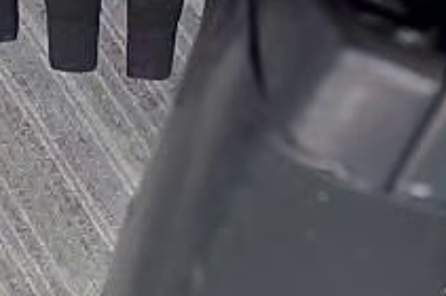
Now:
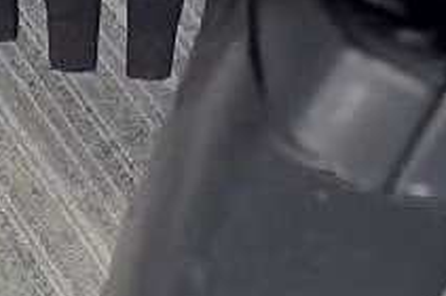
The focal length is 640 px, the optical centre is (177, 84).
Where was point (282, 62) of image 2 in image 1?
on the gripper
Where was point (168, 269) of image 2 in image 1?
on the gripper
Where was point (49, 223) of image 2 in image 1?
[95, 170]
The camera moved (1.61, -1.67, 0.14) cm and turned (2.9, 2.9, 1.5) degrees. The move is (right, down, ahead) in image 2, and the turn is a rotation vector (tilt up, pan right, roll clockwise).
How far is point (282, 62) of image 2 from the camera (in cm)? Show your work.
Same point in image 1: it moves with the camera, so can't triangulate
Depth ≈ 6.1 cm
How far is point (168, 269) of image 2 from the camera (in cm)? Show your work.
Same point in image 1: it moves with the camera, so can't triangulate
Depth ≈ 7.6 cm
